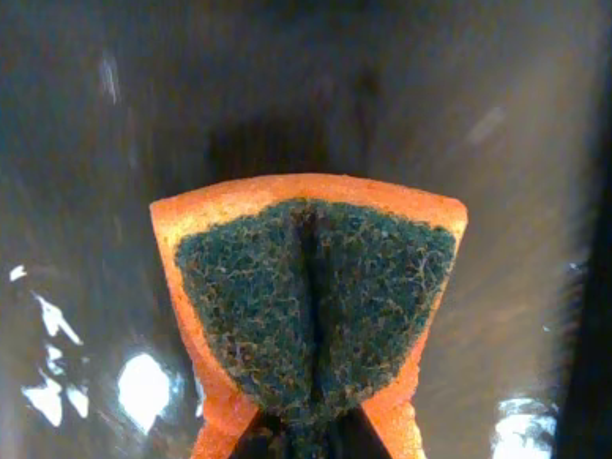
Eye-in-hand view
Q1. So how far away from us is the spot at 478,303 in this picture in mm?
A1. about 153 mm

Q2. Camera-to-sponge at pixel 313,311 range in mm?
A2. about 89 mm

Q3. If I'm looking through this camera, how far away is the spot at 14,320 in mm?
A3. about 141 mm

